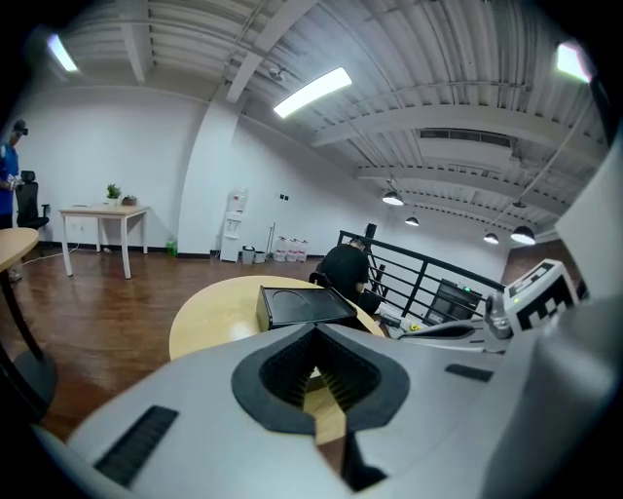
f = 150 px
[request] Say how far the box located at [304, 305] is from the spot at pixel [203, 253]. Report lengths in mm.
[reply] 2465
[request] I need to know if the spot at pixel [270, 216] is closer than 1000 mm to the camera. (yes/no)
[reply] no
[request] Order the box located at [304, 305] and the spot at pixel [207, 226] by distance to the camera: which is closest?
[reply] box located at [304, 305]
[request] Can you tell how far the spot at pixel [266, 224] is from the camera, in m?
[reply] 2.801
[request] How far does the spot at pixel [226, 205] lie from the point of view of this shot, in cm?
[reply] 222.6
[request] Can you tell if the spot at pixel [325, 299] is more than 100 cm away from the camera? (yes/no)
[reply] no
